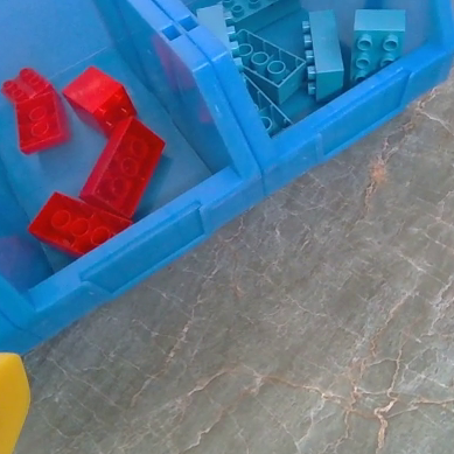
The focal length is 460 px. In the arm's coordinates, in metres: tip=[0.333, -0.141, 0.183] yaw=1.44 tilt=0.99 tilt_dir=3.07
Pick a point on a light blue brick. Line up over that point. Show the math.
Light blue brick: at (325, 58)
Going straight down, the gripper lands at: (286, 438)
Offset right in the picture ≈ 0.039 m
Offset up in the picture ≈ 0.236 m
Picture right, in the arm's axes = (cos(yaw), sin(yaw)) = (cos(1.44), sin(1.44)) = (0.130, 0.991)
Picture up, in the arm's axes = (-sin(yaw), cos(yaw)) = (-0.991, 0.130)
Move = offset right * picture right + offset up * picture up = 0.039 * (0.130, 0.991) + 0.236 * (-0.991, 0.130) = (-0.229, 0.069) m
Goal = tip + move = (0.333, -0.141) + (-0.229, 0.069) = (0.104, -0.072) m
Length of the move = sqrt((-0.229)^2 + 0.069^2) = 0.239 m
Lined up before the move (within 0.02 m)? 0.239 >= 0.02, so no
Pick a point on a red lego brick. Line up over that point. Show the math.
Red lego brick: at (127, 163)
Going straight down, the gripper lands at: (286, 438)
Offset right in the picture ≈ -0.098 m
Offset up in the picture ≈ 0.166 m
Picture right, in the arm's axes = (cos(yaw), sin(yaw)) = (cos(1.44), sin(1.44)) = (0.130, 0.991)
Picture up, in the arm's axes = (-sin(yaw), cos(yaw)) = (-0.991, 0.130)
Move = offset right * picture right + offset up * picture up = -0.098 * (0.130, 0.991) + 0.166 * (-0.991, 0.130) = (-0.177, -0.076) m
Goal = tip + move = (0.333, -0.141) + (-0.177, -0.076) = (0.156, -0.217) m
Length of the move = sqrt((-0.177)^2 + (-0.076)^2) = 0.193 m
Lined up before the move (within 0.02 m)? 0.193 >= 0.02, so no
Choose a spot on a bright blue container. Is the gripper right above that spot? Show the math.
Bright blue container: at (39, 0)
Going straight down, the gripper lands at: (286, 438)
Offset right in the picture ≈ -0.170 m
Offset up in the picture ≈ 0.290 m
Picture right, in the arm's axes = (cos(yaw), sin(yaw)) = (cos(1.44), sin(1.44)) = (0.130, 0.991)
Picture up, in the arm's axes = (-sin(yaw), cos(yaw)) = (-0.991, 0.130)
Move = offset right * picture right + offset up * picture up = -0.170 * (0.130, 0.991) + 0.290 * (-0.991, 0.130) = (-0.309, -0.131) m
Goal = tip + move = (0.333, -0.141) + (-0.309, -0.131) = (0.024, -0.272) m
Length of the move = sqrt((-0.309)^2 + (-0.131)^2) = 0.336 m
Lined up (within 0.02 m)? 0.336 >= 0.02, so no
